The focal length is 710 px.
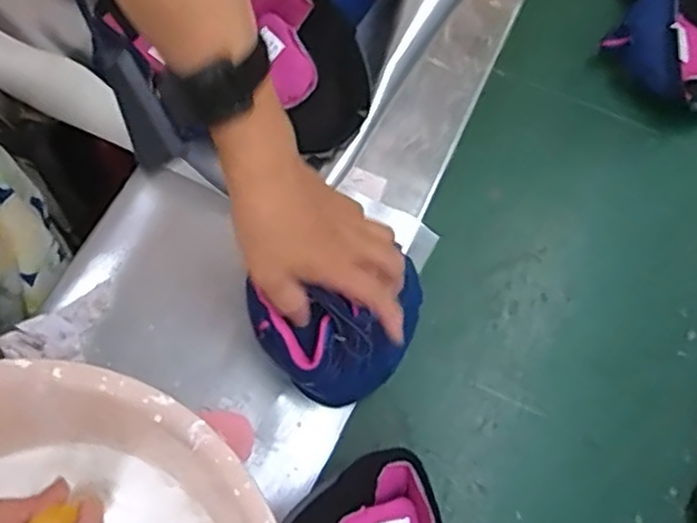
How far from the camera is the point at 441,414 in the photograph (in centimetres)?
57.2

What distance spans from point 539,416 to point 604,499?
0.079 metres

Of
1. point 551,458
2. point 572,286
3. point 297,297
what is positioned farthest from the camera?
point 572,286

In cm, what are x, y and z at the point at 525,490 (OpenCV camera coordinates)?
(13.8, 17.8, 55.3)

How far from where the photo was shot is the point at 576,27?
754 mm

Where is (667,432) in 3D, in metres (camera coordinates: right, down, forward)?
(0.262, 0.141, 0.591)

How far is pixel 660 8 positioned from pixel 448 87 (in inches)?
8.65

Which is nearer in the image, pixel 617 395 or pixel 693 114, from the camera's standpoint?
pixel 617 395

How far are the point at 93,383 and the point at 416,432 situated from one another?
0.265 m

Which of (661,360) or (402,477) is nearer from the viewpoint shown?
(402,477)

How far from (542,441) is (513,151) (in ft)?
0.887

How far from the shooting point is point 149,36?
0.395 m

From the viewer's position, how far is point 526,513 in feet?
1.797

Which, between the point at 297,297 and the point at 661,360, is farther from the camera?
the point at 661,360

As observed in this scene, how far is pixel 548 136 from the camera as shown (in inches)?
27.34

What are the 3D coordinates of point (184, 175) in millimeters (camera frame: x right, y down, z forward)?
(-138, -72, 592)

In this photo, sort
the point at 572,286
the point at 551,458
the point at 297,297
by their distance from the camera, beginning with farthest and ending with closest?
the point at 572,286 → the point at 551,458 → the point at 297,297

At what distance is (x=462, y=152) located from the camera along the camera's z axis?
26.22 inches

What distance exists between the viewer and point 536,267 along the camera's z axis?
2.069ft

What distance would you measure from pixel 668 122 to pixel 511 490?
386mm

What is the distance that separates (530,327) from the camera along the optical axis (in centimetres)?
60.6

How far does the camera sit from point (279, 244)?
1.475 ft

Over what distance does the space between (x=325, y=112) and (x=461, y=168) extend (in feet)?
0.455
